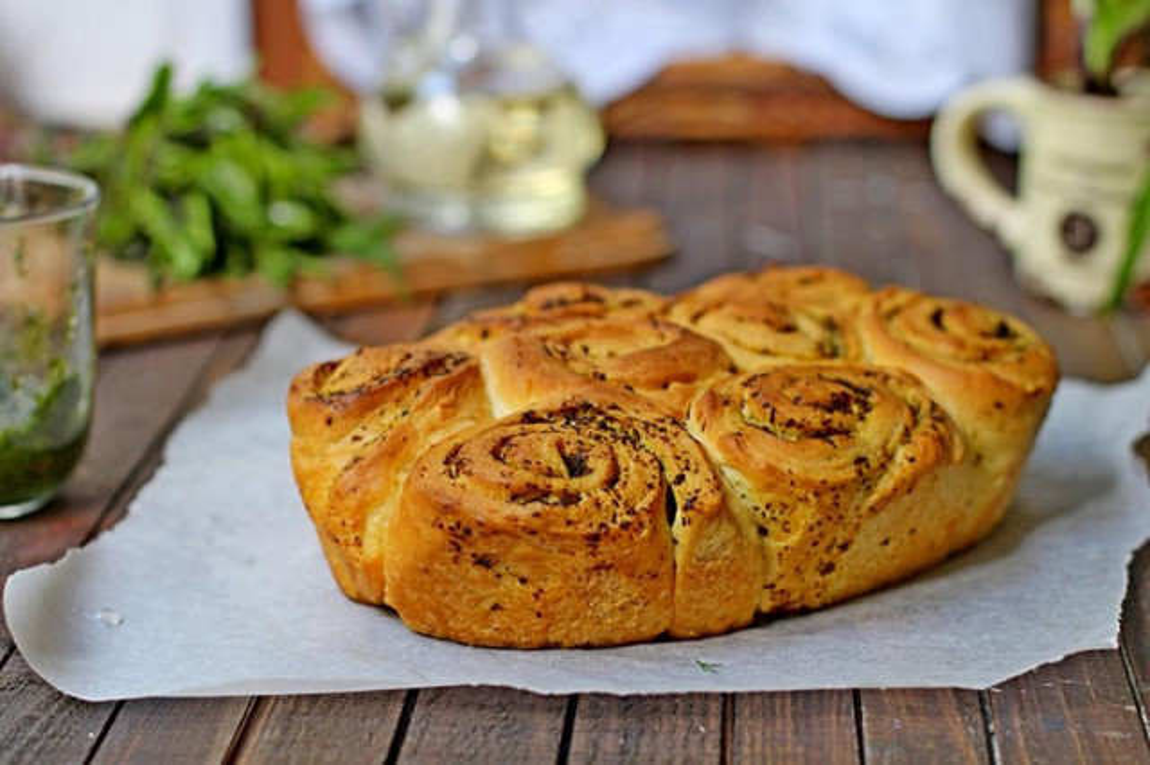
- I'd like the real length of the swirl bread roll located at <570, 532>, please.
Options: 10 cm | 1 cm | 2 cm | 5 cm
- 10 cm
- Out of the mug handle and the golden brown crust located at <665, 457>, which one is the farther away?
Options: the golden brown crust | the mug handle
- the mug handle
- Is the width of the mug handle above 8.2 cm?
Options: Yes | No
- No
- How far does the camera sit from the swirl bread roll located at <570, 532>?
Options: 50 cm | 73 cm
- 73 cm
